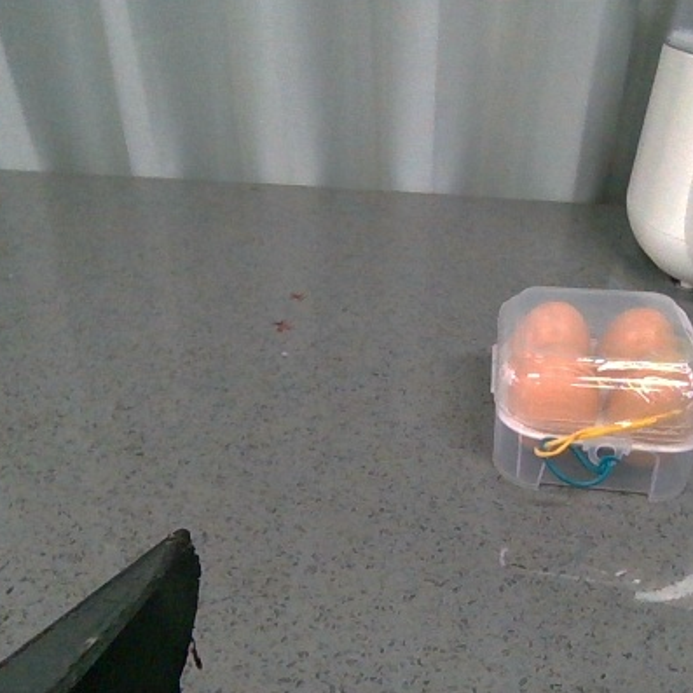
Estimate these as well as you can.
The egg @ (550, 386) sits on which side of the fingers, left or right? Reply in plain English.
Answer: Right, judging by the image.
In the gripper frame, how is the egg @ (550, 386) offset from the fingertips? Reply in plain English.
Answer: Move the gripper 49 millimeters right, 76 millimeters down and 195 millimeters forward.
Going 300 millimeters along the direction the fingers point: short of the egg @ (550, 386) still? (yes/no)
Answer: no
